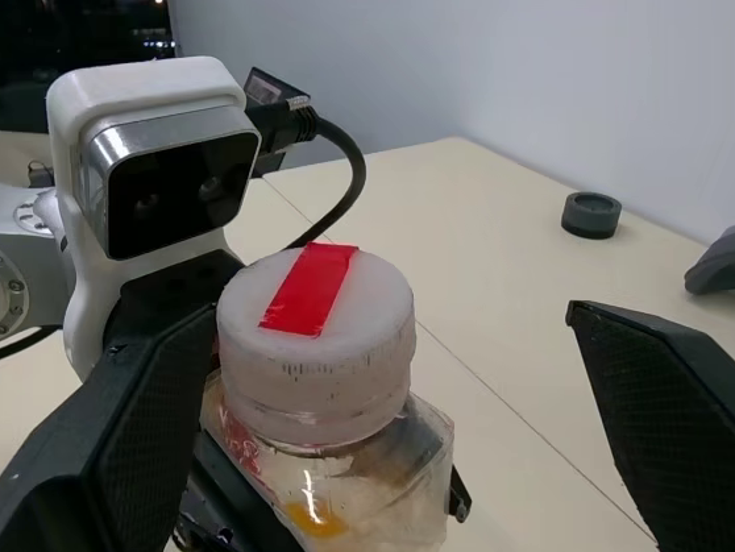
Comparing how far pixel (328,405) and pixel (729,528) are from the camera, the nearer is pixel (729,528).
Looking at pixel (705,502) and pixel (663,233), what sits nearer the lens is pixel (705,502).
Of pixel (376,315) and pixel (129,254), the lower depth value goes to pixel (376,315).
